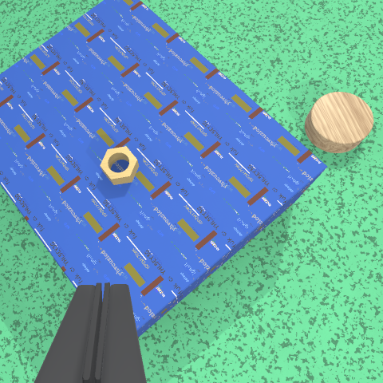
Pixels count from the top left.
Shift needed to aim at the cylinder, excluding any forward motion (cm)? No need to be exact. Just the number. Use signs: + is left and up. [-22, 2]
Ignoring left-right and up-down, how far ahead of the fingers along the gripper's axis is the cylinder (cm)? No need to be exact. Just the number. 27
